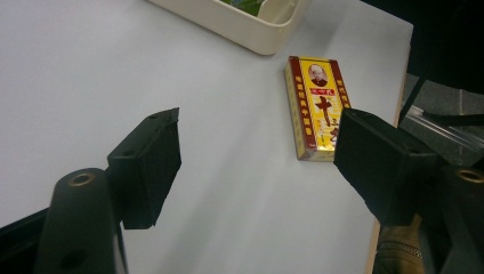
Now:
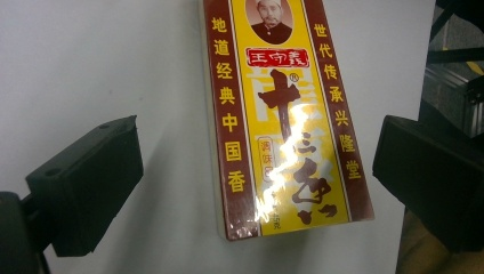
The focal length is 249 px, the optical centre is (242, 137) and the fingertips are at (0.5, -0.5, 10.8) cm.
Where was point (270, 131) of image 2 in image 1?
[320, 116]
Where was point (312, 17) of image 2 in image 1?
[336, 77]
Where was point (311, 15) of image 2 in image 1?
[335, 76]
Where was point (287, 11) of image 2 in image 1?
[325, 75]
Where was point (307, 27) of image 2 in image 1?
[334, 81]
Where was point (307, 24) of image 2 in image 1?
[334, 80]
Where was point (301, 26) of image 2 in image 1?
[331, 80]
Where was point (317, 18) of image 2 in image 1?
[338, 78]
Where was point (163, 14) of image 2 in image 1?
[269, 75]
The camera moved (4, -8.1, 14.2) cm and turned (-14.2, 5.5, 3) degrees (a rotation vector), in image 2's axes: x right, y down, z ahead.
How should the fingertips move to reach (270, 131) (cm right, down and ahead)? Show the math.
In image 1: (320, 116)
Lens distortion: small
With the camera's turn undone = (320, 116) rotated by (14.2, -5.5, -3) degrees = (295, 49)
Shift in y = 49 - 131 = -82 px
Pixels from centre = 49 - 137 = -88 px
Depth = (focal length * move down - pixels from centre * move ahead) / shift = (249 * (-8.1) - (-88) * 14.2) / (-82) = (-2016.9 - (-1249.6)) / (-82) = -767.3 / (-82) = 9.4 cm
Right of the camera = (x - centre x) * depth / focal length = (270 - 242) * 9.4 / 249 = 1.1 cm
Down from the camera = (y - centre y) * depth / focal length = (131 - 137) * 9.4 / 249 = -0.2 cm
From the fingertips = (right, down, depth) - fingertips = (1.1, -0.2, 9.4) - (0.5, -0.5, 10.8) = (0.6, 0.3, -1.4) cm
Is that point where the fingertips would close? yes
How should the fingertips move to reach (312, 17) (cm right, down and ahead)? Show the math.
In image 1: (336, 77)
Lens distortion: small, but there's too little parallax to triangulate reliably
Depth by eye ≈ 11.7 cm
Right of the camera = (x - centre x) * depth / focal length = (312 - 242) * 11.7 / 249 = 3.3 cm
Down from the camera = (y - centre y) * depth / focal length = (17 - 137) * 11.7 / 249 = -5.6 cm
From the fingertips = (right, down, depth) - fingertips = (3.3, -5.6, 11.7) - (0.5, -0.5, 10.8) = (2.8, -5.1, 0.9) cm
Is that point where the fingertips would close? no
